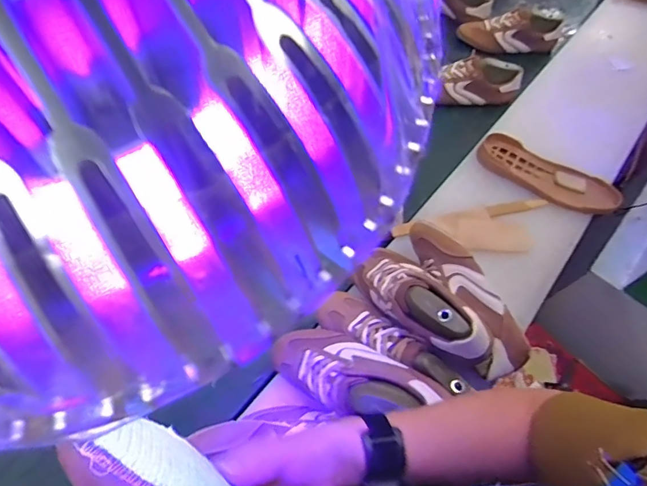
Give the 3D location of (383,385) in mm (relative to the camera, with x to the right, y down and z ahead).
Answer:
(67, 161, 520)

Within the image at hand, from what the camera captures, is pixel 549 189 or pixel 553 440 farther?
pixel 549 189

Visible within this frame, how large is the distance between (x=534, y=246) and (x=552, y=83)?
2.035ft

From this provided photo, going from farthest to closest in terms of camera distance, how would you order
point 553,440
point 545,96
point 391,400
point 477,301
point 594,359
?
point 545,96 > point 594,359 > point 477,301 > point 391,400 > point 553,440

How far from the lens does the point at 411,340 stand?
0.609 m

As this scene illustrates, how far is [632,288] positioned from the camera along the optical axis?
856 millimetres

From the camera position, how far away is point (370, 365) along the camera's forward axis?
0.549 meters

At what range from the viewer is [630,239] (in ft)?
3.118

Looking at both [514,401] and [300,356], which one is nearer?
[514,401]

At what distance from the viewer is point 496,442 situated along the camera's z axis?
1.350ft

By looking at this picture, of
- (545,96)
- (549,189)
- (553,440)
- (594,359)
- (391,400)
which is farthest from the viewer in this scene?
(545,96)

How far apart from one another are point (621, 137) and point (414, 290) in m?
0.855

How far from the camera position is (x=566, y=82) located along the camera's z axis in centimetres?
112.6

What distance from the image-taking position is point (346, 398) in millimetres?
518

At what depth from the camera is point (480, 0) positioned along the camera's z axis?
1.198 m

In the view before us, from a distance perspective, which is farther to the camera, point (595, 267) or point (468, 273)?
point (595, 267)

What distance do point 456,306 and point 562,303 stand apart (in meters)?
0.501

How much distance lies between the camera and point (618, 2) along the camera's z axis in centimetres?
128.8

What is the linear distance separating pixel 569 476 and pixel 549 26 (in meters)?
1.130

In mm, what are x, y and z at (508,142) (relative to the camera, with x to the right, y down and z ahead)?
(360, -196, 888)

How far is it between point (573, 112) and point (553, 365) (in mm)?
619

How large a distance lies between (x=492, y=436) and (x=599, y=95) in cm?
92.3

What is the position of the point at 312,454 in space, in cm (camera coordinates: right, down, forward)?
(-0.9, 17.0, 37.1)
